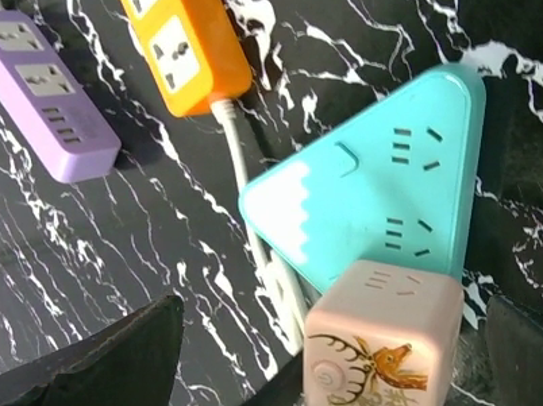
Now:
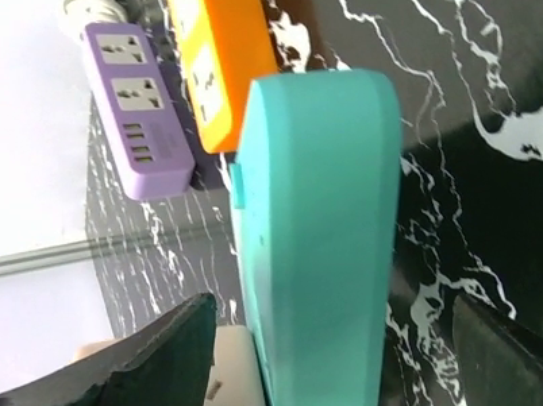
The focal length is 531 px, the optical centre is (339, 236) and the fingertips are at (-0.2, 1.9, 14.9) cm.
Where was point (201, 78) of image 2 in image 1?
[168, 50]
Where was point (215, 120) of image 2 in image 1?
[188, 85]
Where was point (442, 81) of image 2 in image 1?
[410, 32]
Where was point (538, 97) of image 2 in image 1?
[487, 35]
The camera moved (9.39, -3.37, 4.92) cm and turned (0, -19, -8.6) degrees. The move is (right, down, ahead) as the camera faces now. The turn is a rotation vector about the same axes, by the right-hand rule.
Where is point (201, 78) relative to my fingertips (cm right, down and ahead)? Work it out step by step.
Match in image 1: (168, 50)
Lens distortion: small
Without the rotation = (168, 50) rotated by (0, 19, 8.6) degrees = (377, 48)
Parallax in x = 377 - 201 = 176 px
Pixels from centre = 377 - 339 = 38 px
Depth = (focal length × move right - pixels from centre × move ahead) / parallax = (531 × 9.39 - 38 × 4.92) / 176 = (4986.09 - 186.96) / 176 = 4799.13 / 176 = 27.3 cm
Right of the camera = (x - centre x) × depth / focal length = (201 - 339) × 27.3 / 531 = -7.1 cm
Down from the camera = (y - centre y) × depth / focal length = (78 - 236) × 27.3 / 531 = -8.1 cm
From the fingertips = (right, down, depth) - fingertips = (-7.1, -8.1, 27.3) - (-0.2, 1.9, 14.9) = (-6.9, -10.0, 12.4) cm
Between the fingers? no
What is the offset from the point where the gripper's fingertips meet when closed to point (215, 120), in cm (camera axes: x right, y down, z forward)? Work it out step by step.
Match in image 1: (188, 85)
Lens distortion: small
Without the rotation = (188, 85) rotated by (0, 19, 8.6) degrees = (391, 82)
Parallax in x = 391 - 215 = 176 px
Pixels from centre = 391 - 339 = 52 px
Depth = (focal length × move right - pixels from centre × move ahead) / parallax = (531 × 9.39 - 52 × 4.92) / 176 = (4986.09 - 255.84) / 176 = 4730.25 / 176 = 26.9 cm
Right of the camera = (x - centre x) × depth / focal length = (215 - 339) × 26.9 / 531 = -6.3 cm
Down from the camera = (y - centre y) × depth / focal length = (120 - 236) × 26.9 / 531 = -5.9 cm
From the fingertips = (right, down, depth) - fingertips = (-6.3, -5.9, 26.9) - (-0.2, 1.9, 14.9) = (-6.1, -7.8, 12.0) cm
Between the fingers? no
